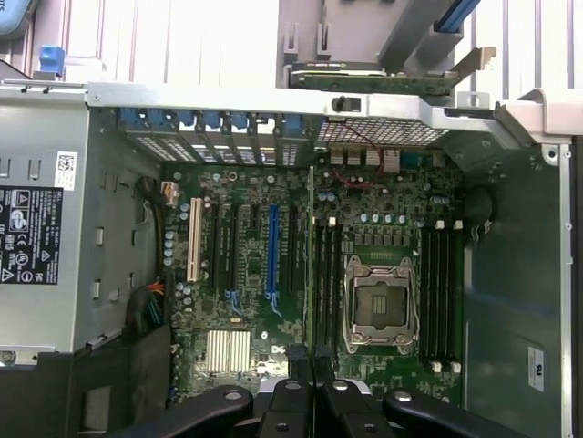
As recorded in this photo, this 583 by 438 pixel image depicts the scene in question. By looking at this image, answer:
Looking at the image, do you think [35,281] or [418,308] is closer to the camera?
[35,281]

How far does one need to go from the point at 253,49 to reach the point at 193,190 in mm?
180

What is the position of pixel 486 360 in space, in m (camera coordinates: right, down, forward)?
(0.188, 0.132, 0.340)

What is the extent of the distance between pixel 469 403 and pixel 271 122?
34.2 cm

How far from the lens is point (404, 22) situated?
332 millimetres

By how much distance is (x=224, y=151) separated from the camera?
13.06 inches

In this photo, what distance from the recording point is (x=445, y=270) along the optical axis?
38.5 cm

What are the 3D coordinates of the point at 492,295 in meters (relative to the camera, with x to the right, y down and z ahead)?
(0.191, 0.068, 0.337)

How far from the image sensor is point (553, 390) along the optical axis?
0.818 feet

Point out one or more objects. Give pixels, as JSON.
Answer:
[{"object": "ram", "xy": [310, 275]}]

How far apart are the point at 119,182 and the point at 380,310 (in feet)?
0.918

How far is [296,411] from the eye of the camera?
86 mm

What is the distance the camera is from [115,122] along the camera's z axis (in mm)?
274

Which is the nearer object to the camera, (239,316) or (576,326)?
(576,326)

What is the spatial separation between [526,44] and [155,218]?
0.479 m

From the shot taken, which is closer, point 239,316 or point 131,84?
point 131,84

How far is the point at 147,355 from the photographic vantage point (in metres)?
0.291

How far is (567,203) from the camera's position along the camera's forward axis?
24.3 centimetres
